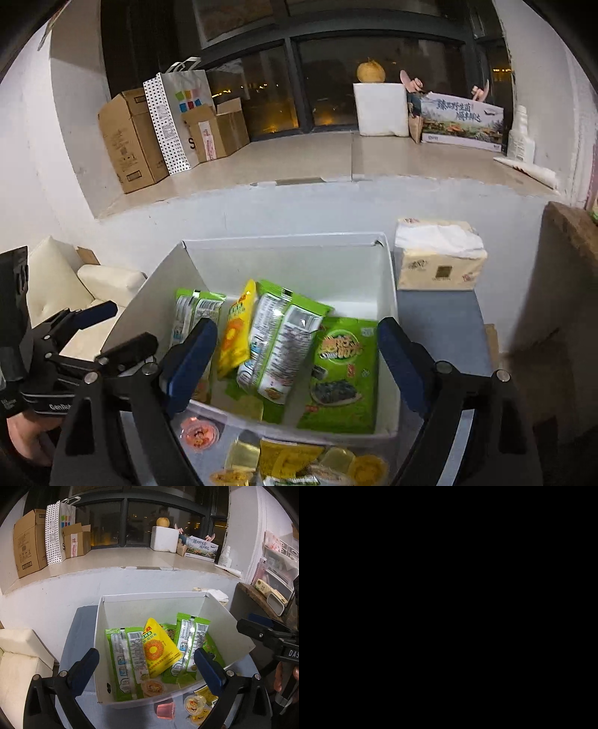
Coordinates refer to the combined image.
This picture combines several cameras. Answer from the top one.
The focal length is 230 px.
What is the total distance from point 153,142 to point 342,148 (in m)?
0.650

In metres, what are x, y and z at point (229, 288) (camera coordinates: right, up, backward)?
(-0.103, -0.048, -0.352)

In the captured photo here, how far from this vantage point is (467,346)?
0.220m

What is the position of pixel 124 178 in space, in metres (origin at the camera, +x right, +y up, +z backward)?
(-0.685, 0.324, -0.693)

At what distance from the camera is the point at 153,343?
0.139 metres

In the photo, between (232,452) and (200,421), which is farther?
(200,421)

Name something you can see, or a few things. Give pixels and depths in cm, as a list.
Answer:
- tissue pack [436, 260]: 26.4 cm
- green packets [344, 369]: 22.6 cm

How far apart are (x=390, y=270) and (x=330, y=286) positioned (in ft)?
0.389

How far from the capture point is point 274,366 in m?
0.217

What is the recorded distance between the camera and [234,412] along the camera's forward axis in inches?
8.44

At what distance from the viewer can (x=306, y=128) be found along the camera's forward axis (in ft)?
2.630

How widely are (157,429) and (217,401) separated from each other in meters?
0.230

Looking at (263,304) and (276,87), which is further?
(276,87)

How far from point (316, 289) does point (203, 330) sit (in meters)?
0.224

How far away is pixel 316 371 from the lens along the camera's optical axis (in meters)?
0.230

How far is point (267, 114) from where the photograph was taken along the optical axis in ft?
2.655

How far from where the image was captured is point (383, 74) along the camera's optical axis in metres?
0.512
